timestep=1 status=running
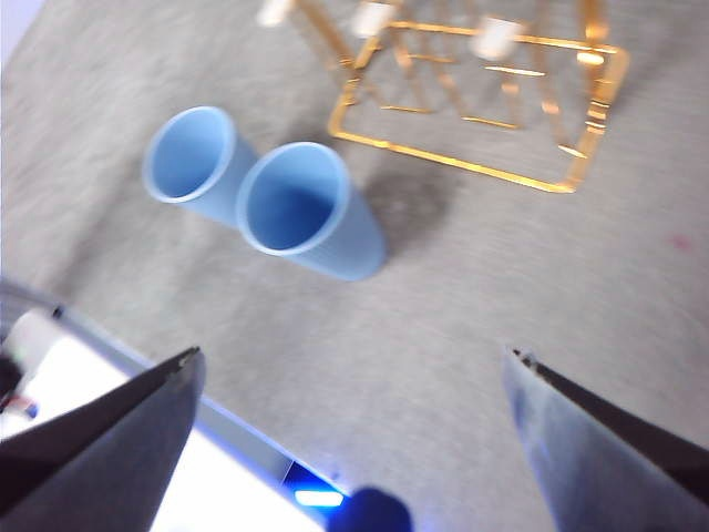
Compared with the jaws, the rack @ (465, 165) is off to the right.
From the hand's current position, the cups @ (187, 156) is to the left.
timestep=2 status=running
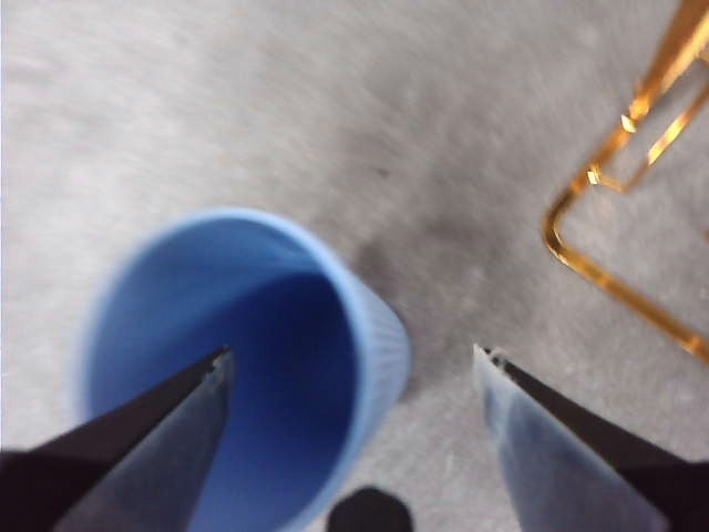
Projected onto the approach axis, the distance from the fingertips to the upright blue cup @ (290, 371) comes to 7 cm.
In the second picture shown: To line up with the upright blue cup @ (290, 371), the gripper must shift left.
